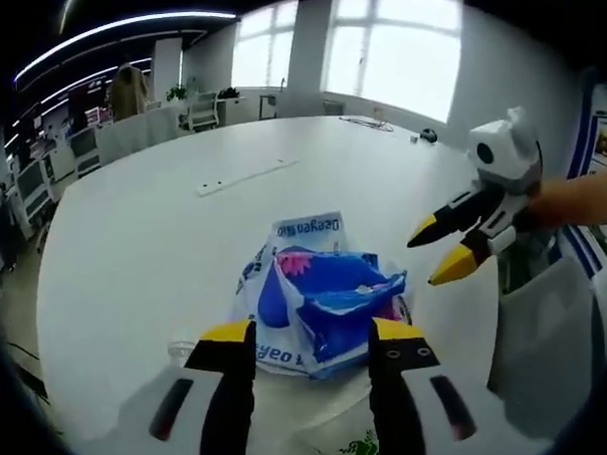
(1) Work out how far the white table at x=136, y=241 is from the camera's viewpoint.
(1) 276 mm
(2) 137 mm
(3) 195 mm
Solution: (1)
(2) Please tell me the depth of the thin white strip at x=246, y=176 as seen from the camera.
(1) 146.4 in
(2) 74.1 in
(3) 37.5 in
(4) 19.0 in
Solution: (4)
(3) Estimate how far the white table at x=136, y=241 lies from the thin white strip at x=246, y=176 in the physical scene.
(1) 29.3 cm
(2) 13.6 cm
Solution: (1)
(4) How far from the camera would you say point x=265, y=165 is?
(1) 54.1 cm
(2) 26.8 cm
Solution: (1)
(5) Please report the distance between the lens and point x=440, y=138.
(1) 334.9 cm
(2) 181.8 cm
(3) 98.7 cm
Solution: (2)
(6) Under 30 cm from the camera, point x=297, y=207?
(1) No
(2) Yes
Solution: (1)
